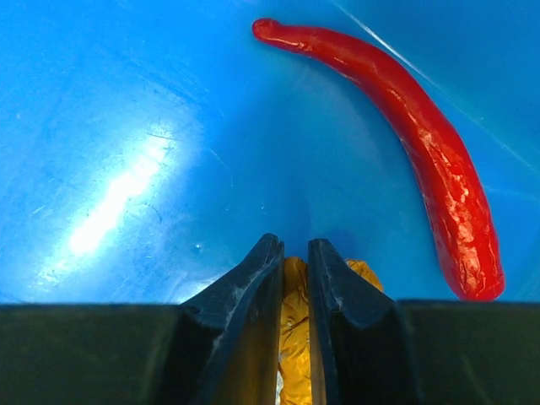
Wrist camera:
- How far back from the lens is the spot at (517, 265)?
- roughly 0.185 meters
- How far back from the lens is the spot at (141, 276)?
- roughly 0.166 meters
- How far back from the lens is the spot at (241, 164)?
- roughly 0.159 meters
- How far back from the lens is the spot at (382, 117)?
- roughly 0.161 meters
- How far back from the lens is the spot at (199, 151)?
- roughly 0.156 meters
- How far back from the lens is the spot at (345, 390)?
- roughly 0.062 meters
